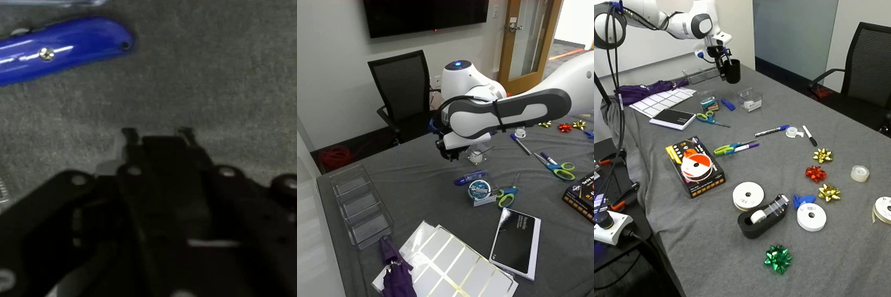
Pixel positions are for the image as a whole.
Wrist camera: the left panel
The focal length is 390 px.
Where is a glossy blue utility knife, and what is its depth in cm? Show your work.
Position in the image: (31, 52)
Opposite edges: (25, 34), (36, 78)
Size in the image = √((36 - 25)² + (78 - 34)²) = 45 px
Actual size ≈ 3.1 cm
Distance = focal length × actual size / size in the image = 390 × 3.1 / 45 = 26.9 cm
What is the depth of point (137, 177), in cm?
12.2
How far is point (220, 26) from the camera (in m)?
0.266
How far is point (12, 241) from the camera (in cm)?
9.2
